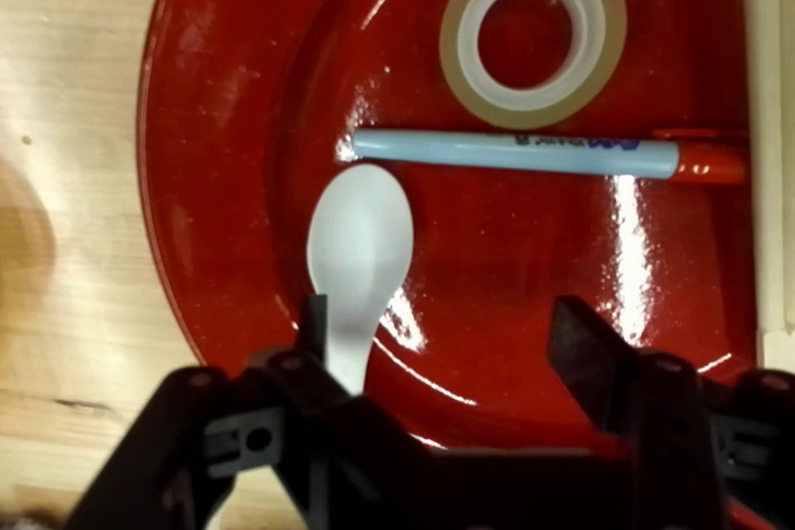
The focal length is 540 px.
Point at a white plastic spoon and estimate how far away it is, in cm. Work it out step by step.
Position in the image: (361, 235)
Edges: (308, 270), (400, 286)
Size in the image = √((400 − 308)² + (286 − 270)²) = 93 px
Physical size ≈ 3.0 cm
Distance from the camera = focal length × physical size ÷ size in the image = 540 × 3.0 ÷ 93 = 17.4 cm
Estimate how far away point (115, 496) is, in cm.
8.2
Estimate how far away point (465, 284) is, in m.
0.18
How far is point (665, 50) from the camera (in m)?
0.15
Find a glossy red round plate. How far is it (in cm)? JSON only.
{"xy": [210, 184], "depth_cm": 16.0}
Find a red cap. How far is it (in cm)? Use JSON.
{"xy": [708, 163], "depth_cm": 14.9}
